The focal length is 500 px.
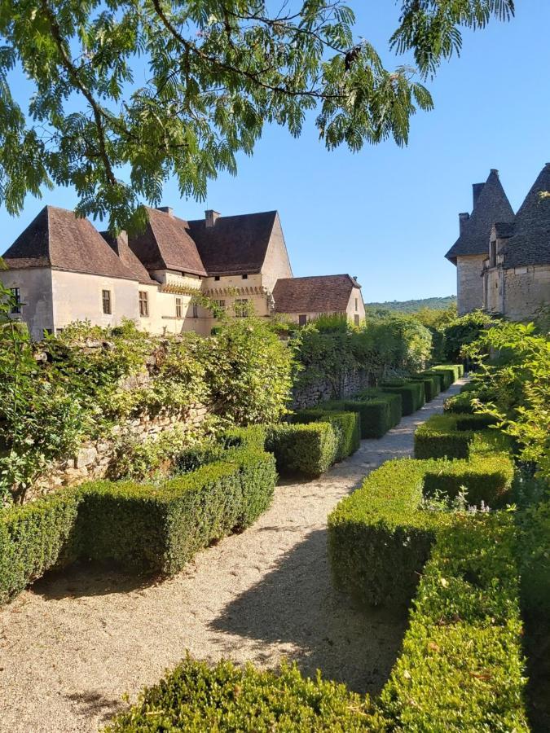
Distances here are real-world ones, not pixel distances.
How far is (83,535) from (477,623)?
4080mm

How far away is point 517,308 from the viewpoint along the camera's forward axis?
22422 mm

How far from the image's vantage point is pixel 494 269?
2505cm

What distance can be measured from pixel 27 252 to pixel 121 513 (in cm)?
2005

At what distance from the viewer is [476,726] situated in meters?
2.09

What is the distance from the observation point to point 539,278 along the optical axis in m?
21.6

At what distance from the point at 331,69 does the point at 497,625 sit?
3581 mm

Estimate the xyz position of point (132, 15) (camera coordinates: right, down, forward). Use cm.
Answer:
(-104, -256, 369)

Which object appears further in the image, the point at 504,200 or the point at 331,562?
the point at 504,200

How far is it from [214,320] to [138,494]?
27533 mm

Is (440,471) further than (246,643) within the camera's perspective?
Yes

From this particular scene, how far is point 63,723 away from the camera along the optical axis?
3180 mm

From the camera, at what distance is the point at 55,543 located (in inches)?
198

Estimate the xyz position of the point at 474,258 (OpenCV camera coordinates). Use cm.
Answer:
(1286, -696, 3250)

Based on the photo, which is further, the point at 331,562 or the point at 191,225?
the point at 191,225

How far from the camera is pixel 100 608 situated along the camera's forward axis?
4.68 m

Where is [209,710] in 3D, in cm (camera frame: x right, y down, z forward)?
(-30, 159, 233)

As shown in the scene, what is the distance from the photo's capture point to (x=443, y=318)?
4606cm

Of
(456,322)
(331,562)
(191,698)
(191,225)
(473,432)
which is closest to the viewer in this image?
(191,698)

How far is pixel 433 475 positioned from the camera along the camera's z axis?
6.26 meters

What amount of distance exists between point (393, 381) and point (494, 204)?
20.1 metres

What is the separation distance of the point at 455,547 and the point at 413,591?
654 millimetres

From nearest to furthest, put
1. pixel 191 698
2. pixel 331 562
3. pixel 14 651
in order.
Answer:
pixel 191 698 → pixel 14 651 → pixel 331 562
